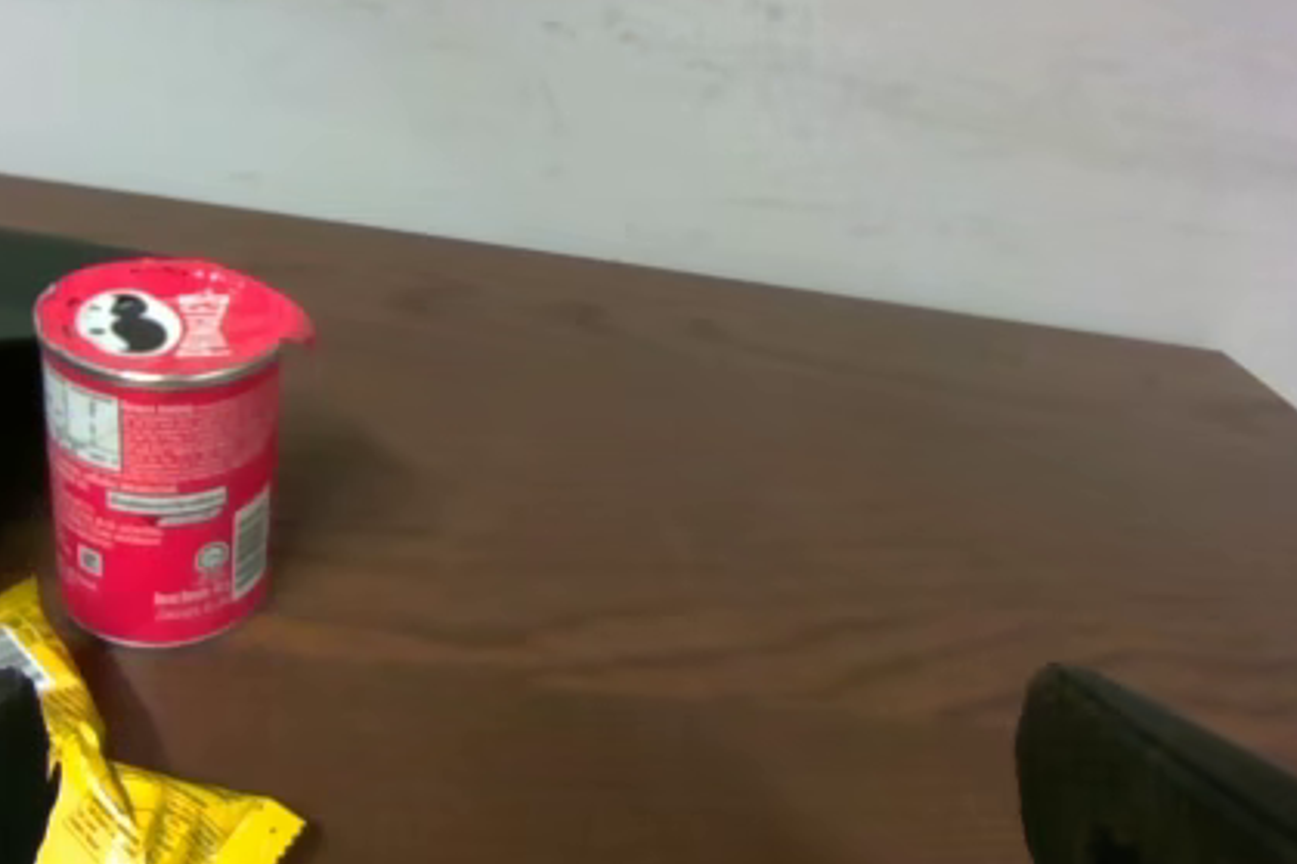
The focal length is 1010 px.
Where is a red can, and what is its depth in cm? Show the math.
Location: (165, 332)
Edge pixels: (173, 261), (173, 642)
Apparent size = 642 - 261 = 381 px
Physical size ≈ 11.7 cm
Depth = focal length · physical size / apparent size = 1010 · 11.7 / 381 = 31.0 cm
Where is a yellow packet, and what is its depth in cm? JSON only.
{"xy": [165, 846], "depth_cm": 23.7}
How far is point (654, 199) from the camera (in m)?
0.614
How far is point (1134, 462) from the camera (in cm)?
51.8
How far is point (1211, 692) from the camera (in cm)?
37.5
